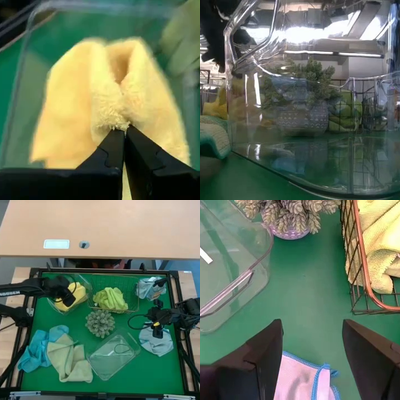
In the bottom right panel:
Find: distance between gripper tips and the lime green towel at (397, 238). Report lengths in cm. 18.0
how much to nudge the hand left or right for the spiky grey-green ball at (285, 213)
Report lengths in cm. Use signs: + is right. -2.6
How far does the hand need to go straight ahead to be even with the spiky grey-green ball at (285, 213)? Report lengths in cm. 16.0
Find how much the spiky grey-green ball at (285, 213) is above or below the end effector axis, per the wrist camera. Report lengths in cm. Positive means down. -8.0
